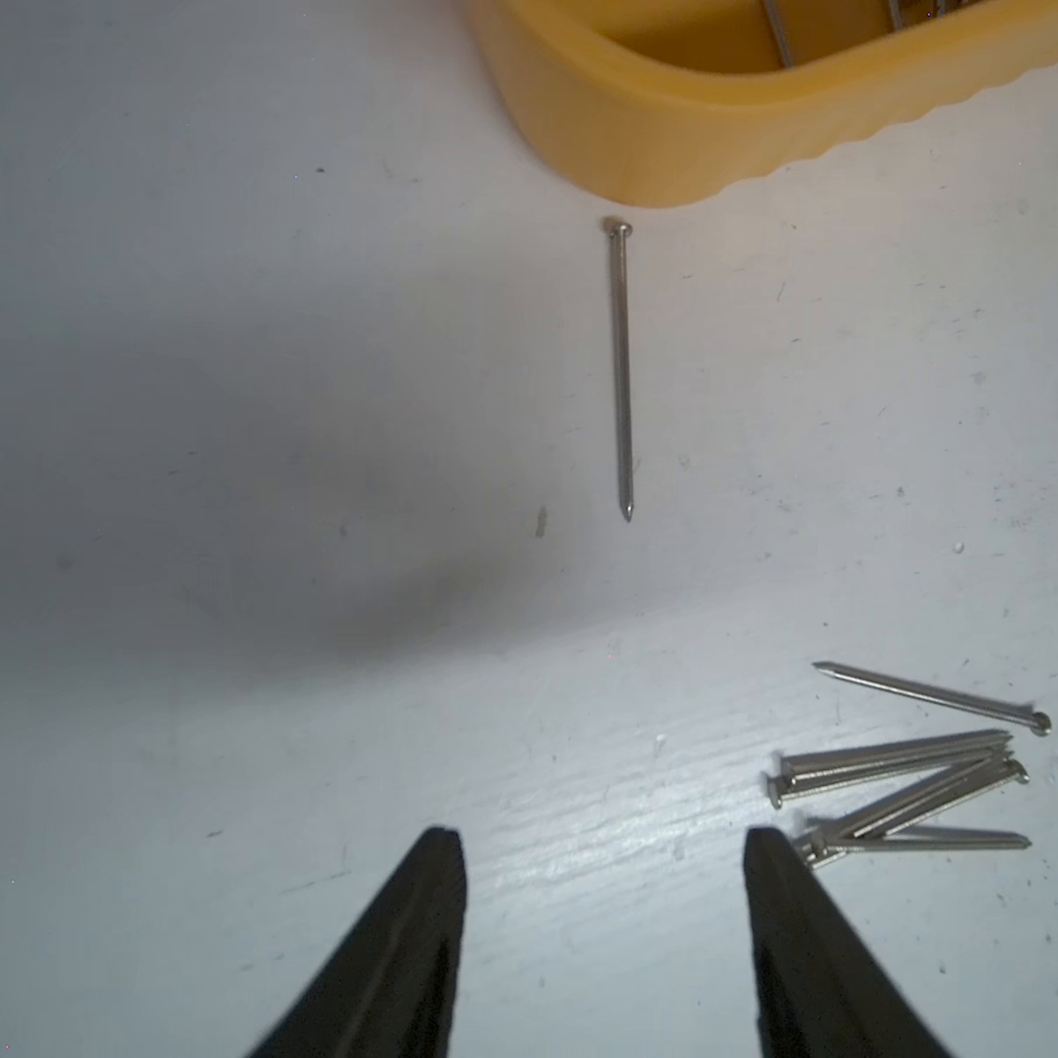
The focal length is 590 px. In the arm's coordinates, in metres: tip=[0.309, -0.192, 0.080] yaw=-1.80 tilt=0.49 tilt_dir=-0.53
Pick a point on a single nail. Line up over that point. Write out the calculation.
Single nail: at (623, 367)
Spot straight below the gripper: (572, 711)
Error right in the image ~ 0.014 m
Error up in the image ~ 0.090 m
Image right, in the arm's axes = (cos(yaw), sin(yaw)) = (cos(-1.80), sin(-1.80)) = (-0.227, -0.974)
Image up, in the arm's axes = (-sin(yaw), cos(yaw)) = (0.974, -0.227)
Move = error right * image right + error up * image up = 0.014 * (-0.227, -0.974) + 0.090 * (0.974, -0.227) = (0.084, -0.034) m
Target = tip + move = (0.309, -0.192) + (0.084, -0.034) = (0.393, -0.226) m
Distance to move = sqrt(0.084**2 + (-0.034)**2) = 0.091 m
Lined up already (within 0.02 m)? 0.091 >= 0.02, so no
